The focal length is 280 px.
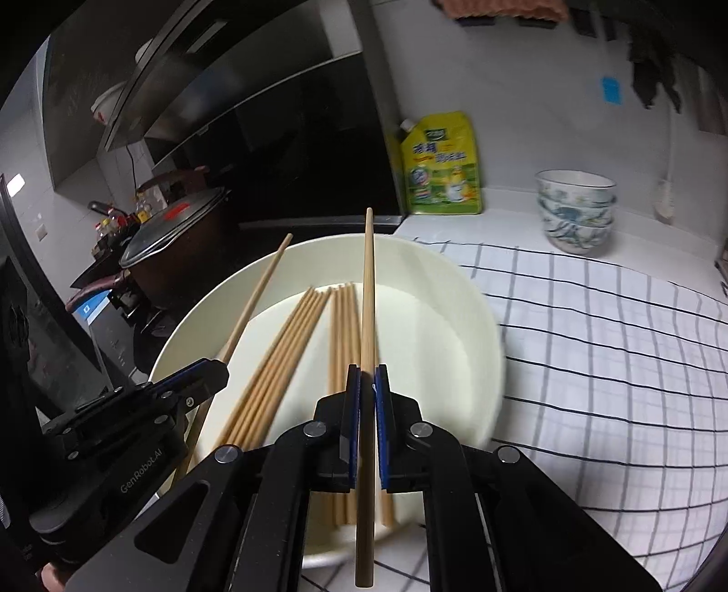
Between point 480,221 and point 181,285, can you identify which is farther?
point 480,221

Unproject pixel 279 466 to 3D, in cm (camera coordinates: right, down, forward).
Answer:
(-2.2, 3.9, 6.1)

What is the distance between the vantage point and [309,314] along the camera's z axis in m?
0.288

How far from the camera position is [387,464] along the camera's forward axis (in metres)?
0.068

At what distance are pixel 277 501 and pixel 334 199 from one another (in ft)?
1.680

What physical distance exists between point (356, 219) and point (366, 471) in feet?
1.526

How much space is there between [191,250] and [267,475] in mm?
321

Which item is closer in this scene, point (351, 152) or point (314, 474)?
point (314, 474)

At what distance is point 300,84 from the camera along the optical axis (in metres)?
0.340

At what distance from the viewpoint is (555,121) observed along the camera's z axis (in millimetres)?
277

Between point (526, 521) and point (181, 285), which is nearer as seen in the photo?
point (526, 521)

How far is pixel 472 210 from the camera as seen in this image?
0.425 meters

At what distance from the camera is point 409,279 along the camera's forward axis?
0.269 metres

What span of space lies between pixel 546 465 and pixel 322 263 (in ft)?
0.957

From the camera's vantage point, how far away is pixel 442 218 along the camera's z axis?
0.440m

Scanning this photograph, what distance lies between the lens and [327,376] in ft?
0.758

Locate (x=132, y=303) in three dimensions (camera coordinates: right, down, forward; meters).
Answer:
(-0.617, -0.021, 0.550)

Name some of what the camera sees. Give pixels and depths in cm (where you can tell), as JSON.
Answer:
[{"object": "checked cloth", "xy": [614, 355]}, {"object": "wide cream bowl", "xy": [478, 319], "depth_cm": 18.1}]
